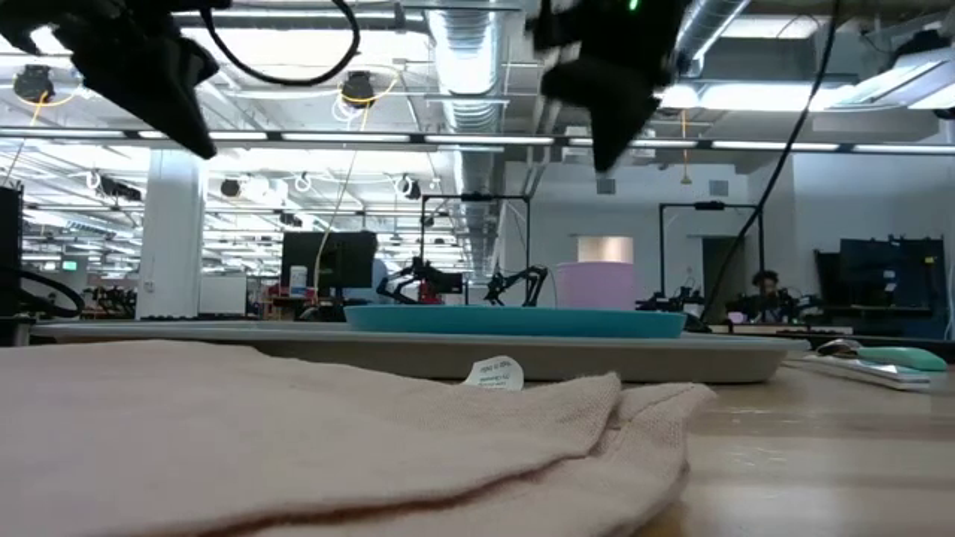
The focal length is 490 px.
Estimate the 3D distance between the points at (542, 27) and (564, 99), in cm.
7.7
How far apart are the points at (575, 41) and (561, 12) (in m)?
0.03
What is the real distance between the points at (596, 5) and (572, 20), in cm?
1.9
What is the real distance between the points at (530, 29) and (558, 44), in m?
0.03
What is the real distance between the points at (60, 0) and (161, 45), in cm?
6.9
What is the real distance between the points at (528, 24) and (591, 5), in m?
0.05
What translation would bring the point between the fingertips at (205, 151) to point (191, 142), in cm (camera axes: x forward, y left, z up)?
-0.9, 0.4, 0.4
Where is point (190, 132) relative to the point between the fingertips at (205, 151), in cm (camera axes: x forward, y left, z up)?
-1.2, 0.4, 1.1
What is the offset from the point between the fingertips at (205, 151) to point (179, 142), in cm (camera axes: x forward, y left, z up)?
-1.1, 1.1, 0.4
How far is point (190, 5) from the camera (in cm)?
35.2
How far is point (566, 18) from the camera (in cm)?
35.5
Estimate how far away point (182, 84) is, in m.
0.35
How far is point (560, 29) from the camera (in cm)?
35.4
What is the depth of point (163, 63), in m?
0.32
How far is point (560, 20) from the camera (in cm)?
35.1
